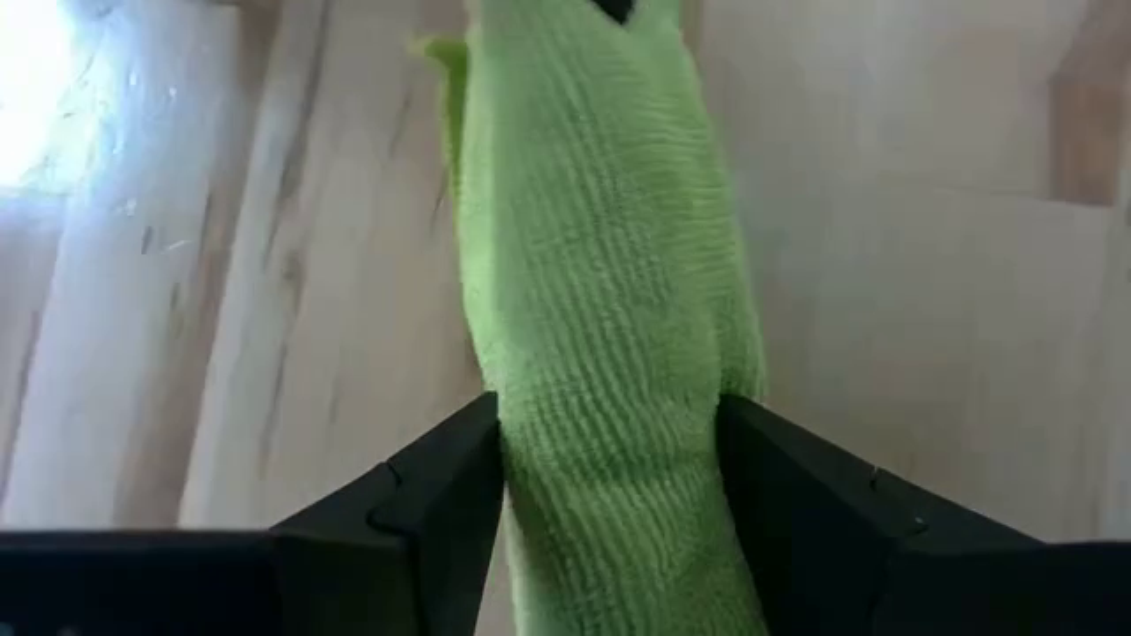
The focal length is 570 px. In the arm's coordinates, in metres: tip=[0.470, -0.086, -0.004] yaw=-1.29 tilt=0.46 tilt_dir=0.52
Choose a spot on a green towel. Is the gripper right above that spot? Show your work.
Green towel: pixel (610, 308)
Going straight down, the gripper lands at: (622, 422)
Offset right in the image ≈ -0.002 m
Offset up in the image ≈ 0.019 m
Image right, in the arm's axes = (cos(yaw), sin(yaw)) = (cos(-1.29), sin(-1.29)) = (0.277, -0.961)
Image up, in the arm's axes = (-sin(yaw), cos(yaw)) = (0.961, 0.277)
Move = offset right · image right + offset up · image up = -0.002 · (0.277, -0.961) + 0.019 · (0.961, 0.277) = (0.018, 0.007) m
New position = tip + move = (0.470, -0.086) + (0.018, 0.007) = (0.488, -0.079) m
Length of the move = √(0.018² + 0.007²) = 0.019 m
Lined up (within 0.02 m)? 0.019 < 0.02, so yes
